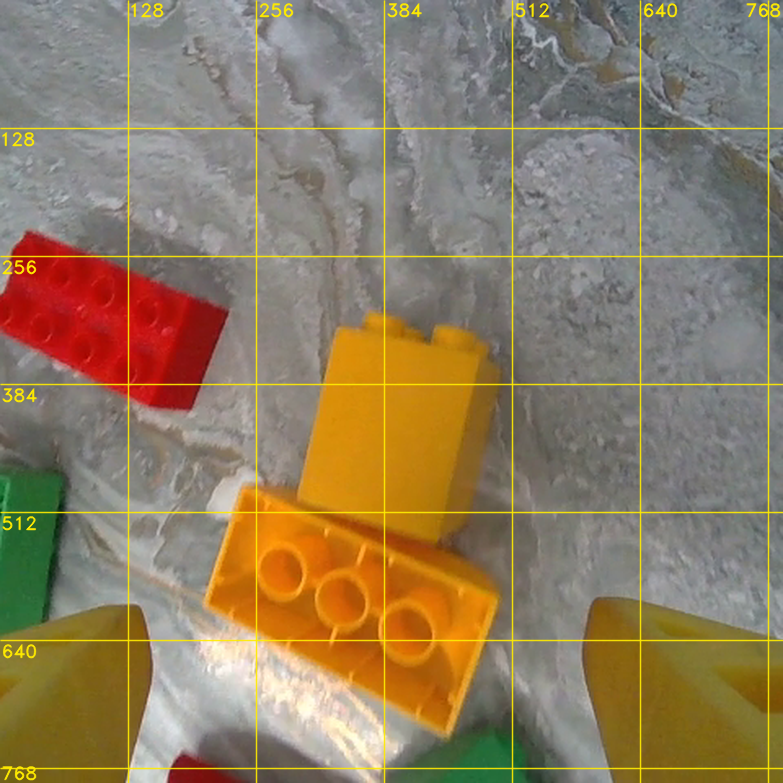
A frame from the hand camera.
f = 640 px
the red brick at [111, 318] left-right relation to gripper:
left
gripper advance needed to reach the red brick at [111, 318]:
9 centimetres
